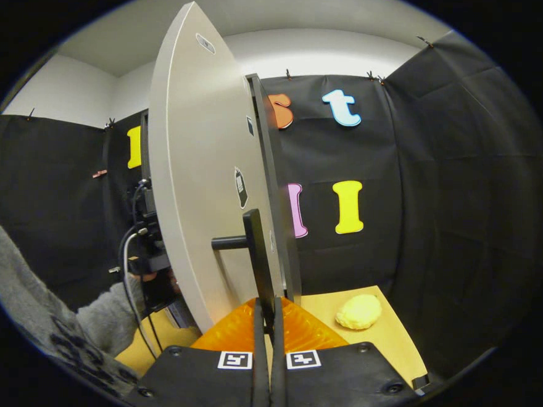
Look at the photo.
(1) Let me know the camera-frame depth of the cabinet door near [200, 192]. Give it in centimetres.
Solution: The cabinet door near [200, 192] sits about 11.7 cm away.
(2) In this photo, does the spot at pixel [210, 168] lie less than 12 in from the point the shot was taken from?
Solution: yes
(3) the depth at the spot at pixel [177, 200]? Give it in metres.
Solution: Somewhere near 0.091 m.
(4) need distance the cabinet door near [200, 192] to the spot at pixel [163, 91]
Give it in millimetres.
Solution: ~76 mm
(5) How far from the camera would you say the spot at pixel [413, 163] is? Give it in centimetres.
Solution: Estimated at 77.5 cm.
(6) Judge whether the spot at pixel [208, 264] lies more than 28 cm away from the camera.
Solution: no
